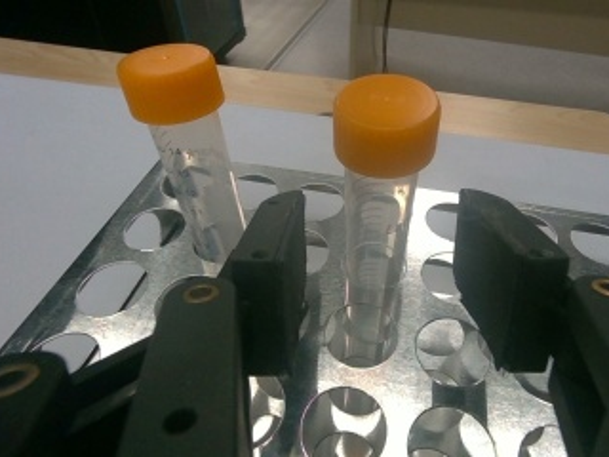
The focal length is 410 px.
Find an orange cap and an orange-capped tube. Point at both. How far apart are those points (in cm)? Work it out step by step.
Orange cap: at (168, 77), depth ~ 8.4 cm
Orange-capped tube: at (387, 113), depth ~ 7.6 cm
Difference in the image plane ~ 4.5 cm
Depth difference = 8.4 - 7.6 = 0.8 cm
Total distance = sqrt(difference in the image plane**2 + depth difference**2) = sqrt(4.5**2 + 0.8**2) = 4.6 cm
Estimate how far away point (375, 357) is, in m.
0.101
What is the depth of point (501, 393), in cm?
9.5
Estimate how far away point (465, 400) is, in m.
0.094
